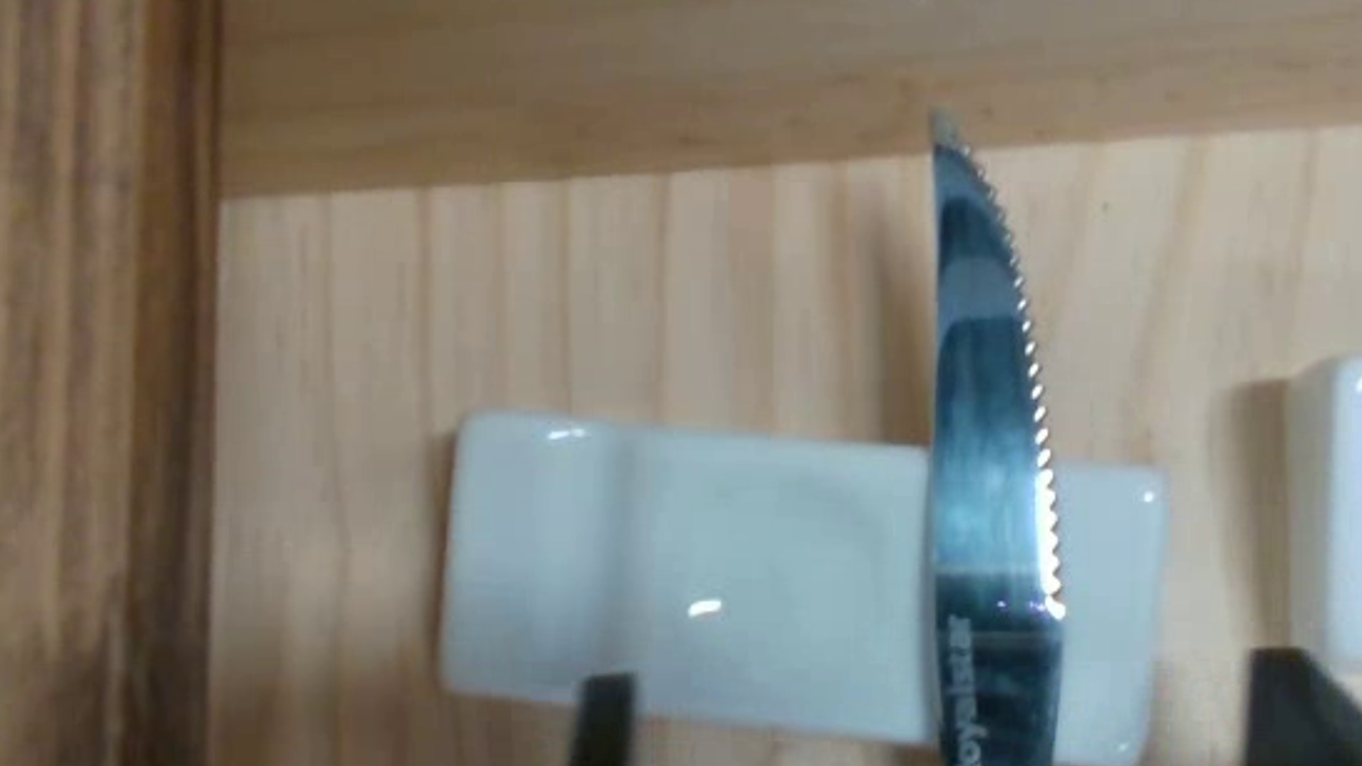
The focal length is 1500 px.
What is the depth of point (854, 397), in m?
0.236
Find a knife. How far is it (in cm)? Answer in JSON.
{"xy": [994, 502], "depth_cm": 21.0}
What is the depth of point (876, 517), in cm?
21.5
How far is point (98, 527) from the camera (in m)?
0.136
